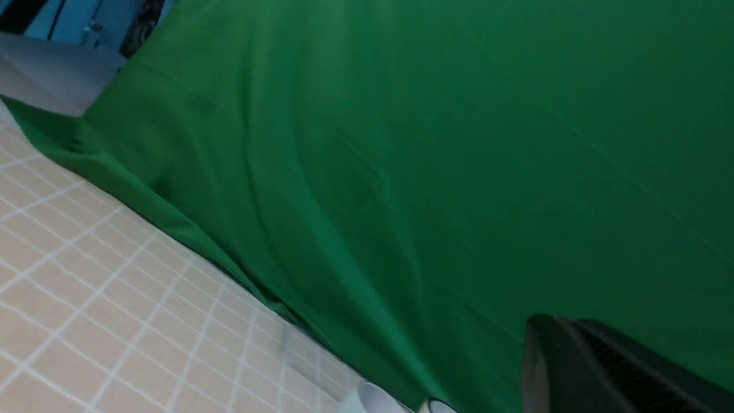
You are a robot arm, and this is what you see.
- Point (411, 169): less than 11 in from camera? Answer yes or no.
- No.
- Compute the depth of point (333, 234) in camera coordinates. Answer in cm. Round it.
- 65 cm.
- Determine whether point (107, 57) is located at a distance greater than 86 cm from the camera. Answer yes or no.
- Yes.
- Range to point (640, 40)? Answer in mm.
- 611 mm.
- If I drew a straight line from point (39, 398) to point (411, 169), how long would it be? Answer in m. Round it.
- 0.45 m.
